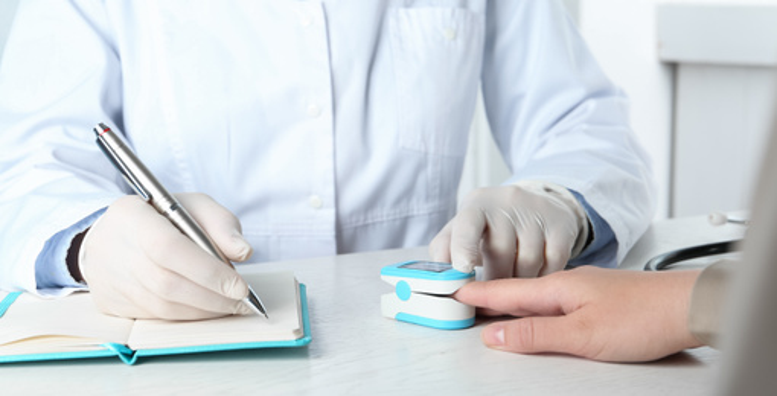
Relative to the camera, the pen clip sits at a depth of 73.7 cm.
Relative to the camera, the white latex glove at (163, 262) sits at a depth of 71.3 cm.
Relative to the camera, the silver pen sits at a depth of 74.6 cm.
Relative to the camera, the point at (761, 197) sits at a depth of 36.6 cm.
